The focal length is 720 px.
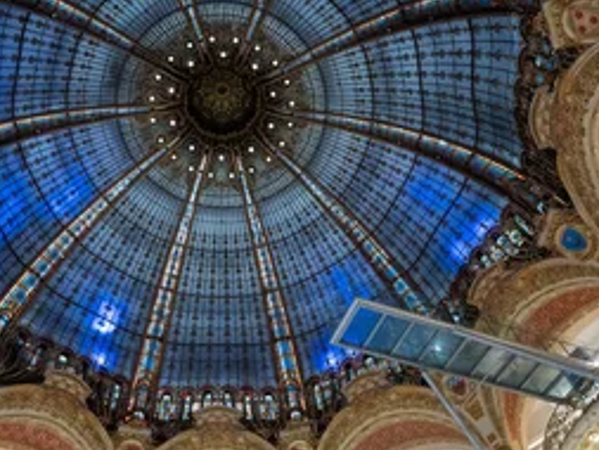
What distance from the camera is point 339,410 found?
2440cm

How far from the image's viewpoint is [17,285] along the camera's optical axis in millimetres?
22895

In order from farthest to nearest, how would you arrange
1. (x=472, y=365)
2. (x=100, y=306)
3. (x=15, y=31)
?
(x=100, y=306) > (x=15, y=31) > (x=472, y=365)

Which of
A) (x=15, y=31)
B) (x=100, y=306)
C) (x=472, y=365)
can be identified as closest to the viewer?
(x=472, y=365)

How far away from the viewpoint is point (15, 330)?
22.6m

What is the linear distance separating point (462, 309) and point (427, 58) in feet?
25.4

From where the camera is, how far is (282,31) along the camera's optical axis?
75.9 feet

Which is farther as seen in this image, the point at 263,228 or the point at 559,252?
the point at 263,228

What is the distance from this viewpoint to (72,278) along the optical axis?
23906 millimetres

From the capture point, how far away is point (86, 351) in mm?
24283

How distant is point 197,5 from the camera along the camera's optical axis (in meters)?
22.4

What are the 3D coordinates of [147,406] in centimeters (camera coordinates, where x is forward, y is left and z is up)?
(2449, 532, -634)

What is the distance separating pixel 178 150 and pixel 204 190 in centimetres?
167

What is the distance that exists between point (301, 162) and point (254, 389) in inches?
326

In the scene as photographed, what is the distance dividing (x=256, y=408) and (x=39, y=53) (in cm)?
1389

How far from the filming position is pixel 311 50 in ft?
76.2

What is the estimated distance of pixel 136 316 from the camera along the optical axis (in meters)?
25.2

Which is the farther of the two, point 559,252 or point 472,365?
point 559,252

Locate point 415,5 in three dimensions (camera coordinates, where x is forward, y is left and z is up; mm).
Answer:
(21281, -3255, 6262)

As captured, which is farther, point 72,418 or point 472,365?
point 72,418

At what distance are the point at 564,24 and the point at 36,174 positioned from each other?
1591 centimetres

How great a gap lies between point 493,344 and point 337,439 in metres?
14.1

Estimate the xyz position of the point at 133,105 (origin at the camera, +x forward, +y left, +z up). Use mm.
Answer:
(23501, 5523, 3936)
